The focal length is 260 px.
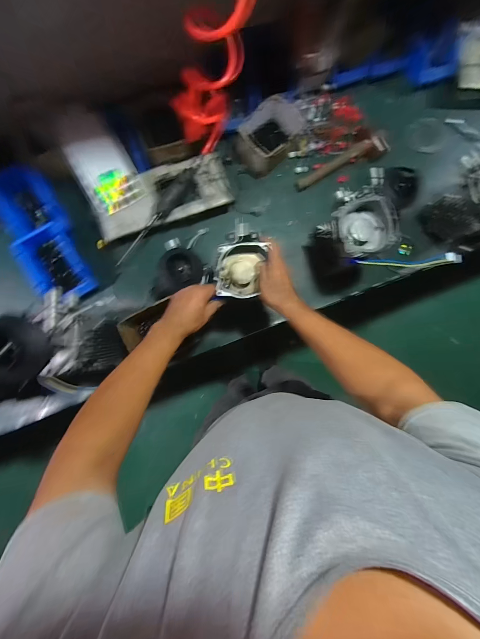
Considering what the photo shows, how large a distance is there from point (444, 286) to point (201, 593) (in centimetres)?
184.9

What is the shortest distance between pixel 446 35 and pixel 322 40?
0.404 m

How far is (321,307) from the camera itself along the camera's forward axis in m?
0.761

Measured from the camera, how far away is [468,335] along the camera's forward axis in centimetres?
149.1

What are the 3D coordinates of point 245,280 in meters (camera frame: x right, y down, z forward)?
(0.013, -0.083, 0.551)

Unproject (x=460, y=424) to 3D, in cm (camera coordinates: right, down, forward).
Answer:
(22.5, 10.7, 26.7)

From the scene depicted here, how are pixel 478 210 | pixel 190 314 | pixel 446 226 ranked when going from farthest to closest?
pixel 446 226 → pixel 478 210 → pixel 190 314

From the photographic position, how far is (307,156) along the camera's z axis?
74.5 cm

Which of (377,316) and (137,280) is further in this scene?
(377,316)

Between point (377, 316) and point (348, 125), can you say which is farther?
point (377, 316)

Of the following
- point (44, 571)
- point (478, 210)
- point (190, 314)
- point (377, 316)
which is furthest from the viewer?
point (377, 316)

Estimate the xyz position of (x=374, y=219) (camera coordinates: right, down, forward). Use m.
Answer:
(0.298, -0.222, 0.580)

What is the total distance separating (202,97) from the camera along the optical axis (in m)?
0.581

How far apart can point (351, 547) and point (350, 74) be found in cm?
106.9

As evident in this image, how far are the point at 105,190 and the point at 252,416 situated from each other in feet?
2.080

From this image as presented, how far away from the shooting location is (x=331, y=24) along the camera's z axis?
627mm

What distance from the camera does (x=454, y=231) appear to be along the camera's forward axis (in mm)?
701

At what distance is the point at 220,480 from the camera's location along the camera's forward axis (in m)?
0.238

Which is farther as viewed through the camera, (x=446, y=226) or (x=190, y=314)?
(x=446, y=226)

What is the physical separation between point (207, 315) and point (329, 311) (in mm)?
993

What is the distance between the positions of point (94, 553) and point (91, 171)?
2.586 feet

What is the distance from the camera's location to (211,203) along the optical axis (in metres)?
0.693

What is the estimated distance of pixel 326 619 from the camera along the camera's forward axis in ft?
0.432
